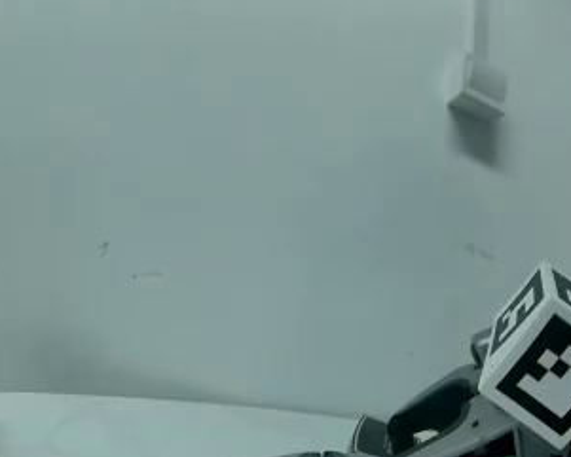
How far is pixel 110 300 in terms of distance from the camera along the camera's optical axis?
41.1cm

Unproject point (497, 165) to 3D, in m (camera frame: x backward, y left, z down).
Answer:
(-0.434, -0.358, -0.130)

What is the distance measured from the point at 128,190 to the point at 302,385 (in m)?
0.402

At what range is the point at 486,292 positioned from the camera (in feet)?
1.366

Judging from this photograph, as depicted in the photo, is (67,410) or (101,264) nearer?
(67,410)

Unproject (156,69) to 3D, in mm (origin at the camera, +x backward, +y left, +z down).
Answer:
(-438, 200, -256)

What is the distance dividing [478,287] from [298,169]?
1.161 feet

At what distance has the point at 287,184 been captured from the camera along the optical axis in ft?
1.395

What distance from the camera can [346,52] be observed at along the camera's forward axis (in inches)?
17.39

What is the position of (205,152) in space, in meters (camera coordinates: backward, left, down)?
(-0.428, 0.115, -0.112)

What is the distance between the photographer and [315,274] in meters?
0.416

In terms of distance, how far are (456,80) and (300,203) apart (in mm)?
328

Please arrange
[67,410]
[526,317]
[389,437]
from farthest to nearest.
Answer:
[67,410] > [389,437] > [526,317]

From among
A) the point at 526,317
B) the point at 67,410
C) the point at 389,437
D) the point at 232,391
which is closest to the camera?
the point at 526,317

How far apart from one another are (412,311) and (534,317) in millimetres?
333

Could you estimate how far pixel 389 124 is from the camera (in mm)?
434

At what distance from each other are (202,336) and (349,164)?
1.112 feet

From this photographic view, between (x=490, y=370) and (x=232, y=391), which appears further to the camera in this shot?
(x=232, y=391)

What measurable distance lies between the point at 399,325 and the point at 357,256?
0.429 feet

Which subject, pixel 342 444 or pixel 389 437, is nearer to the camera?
pixel 389 437

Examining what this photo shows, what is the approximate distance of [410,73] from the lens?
1.448 feet

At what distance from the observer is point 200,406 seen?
36.8 cm

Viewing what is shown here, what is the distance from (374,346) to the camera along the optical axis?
1.337 feet
